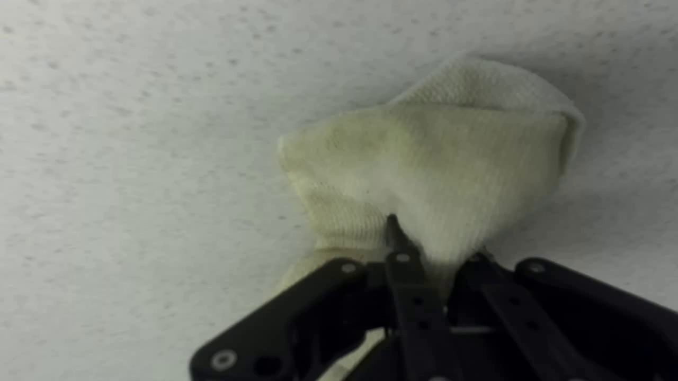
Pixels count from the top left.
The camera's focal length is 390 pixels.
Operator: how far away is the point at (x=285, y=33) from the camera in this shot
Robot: Approx. 16.0 cm.
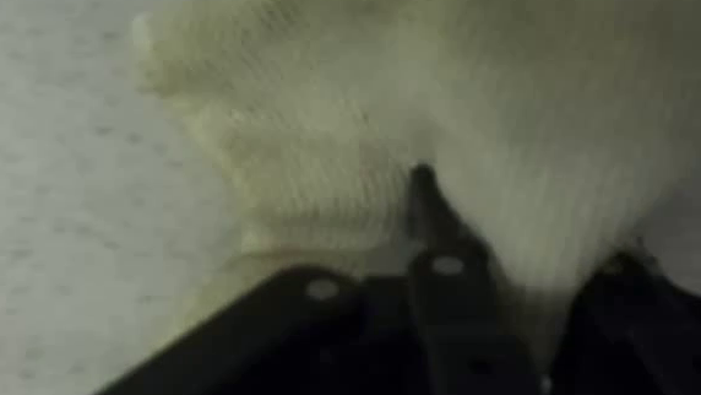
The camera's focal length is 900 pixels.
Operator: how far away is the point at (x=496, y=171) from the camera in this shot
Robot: Approx. 14.2 cm.
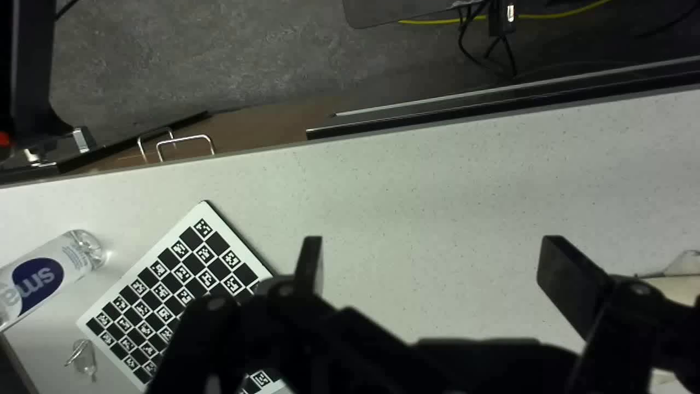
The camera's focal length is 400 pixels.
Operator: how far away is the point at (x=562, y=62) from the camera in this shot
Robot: Approx. 119.2 cm.
